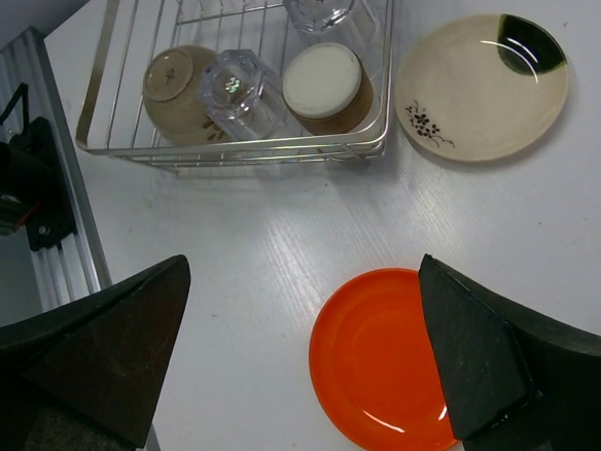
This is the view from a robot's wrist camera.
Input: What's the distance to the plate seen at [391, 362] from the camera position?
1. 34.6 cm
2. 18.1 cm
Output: 1
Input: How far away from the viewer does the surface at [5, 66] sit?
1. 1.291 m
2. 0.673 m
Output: 2
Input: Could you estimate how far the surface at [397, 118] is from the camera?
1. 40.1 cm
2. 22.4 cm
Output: 1
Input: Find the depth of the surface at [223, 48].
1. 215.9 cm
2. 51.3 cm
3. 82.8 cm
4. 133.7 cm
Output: 2
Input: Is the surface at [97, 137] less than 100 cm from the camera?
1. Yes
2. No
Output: 1
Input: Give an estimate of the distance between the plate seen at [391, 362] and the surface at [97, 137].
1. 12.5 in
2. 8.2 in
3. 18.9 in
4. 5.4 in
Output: 3
